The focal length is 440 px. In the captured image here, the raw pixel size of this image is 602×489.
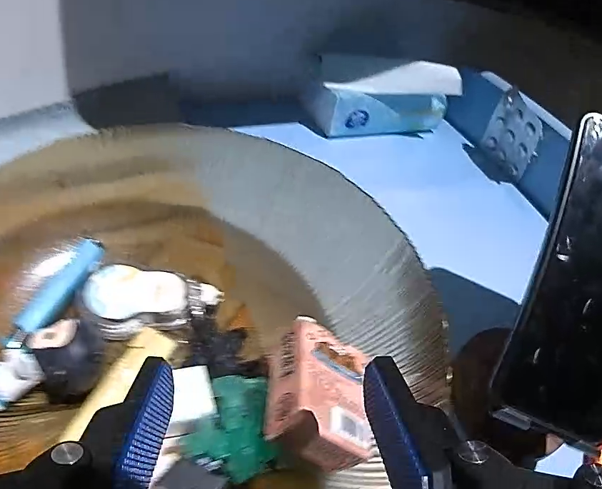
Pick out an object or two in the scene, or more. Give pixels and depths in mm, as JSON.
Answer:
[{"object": "blue tube", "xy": [60, 288], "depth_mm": 211}, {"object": "tissue pack", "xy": [378, 98], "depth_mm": 397}, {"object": "round golden ribbed plate", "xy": [330, 220], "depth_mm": 251}, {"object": "black phone", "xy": [591, 275], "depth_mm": 179}, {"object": "grey studded block", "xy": [514, 136], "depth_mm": 392}, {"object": "white round case", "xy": [134, 290], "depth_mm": 230}]

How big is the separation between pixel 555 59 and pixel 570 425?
60.6cm

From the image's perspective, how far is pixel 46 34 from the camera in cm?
31.4

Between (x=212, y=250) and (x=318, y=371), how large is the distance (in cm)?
13.9

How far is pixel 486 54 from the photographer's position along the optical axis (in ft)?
1.688

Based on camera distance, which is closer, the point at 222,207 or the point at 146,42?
the point at 222,207

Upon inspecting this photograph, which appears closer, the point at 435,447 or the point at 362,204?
the point at 435,447

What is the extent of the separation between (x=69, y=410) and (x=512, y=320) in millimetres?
287

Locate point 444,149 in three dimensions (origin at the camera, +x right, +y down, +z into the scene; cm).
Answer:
(15.2, -9.9, 43.8)

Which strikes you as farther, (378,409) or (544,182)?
(544,182)

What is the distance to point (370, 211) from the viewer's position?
22.9 cm

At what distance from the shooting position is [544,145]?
1.195 ft

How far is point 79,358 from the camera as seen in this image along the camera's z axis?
18.2cm

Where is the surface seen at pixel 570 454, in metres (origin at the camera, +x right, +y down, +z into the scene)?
(0.170, 0.127, 0.213)

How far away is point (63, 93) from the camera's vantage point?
361mm

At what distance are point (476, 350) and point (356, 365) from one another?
11.5 cm

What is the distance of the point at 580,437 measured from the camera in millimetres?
167

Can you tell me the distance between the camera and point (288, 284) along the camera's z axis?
0.898 ft
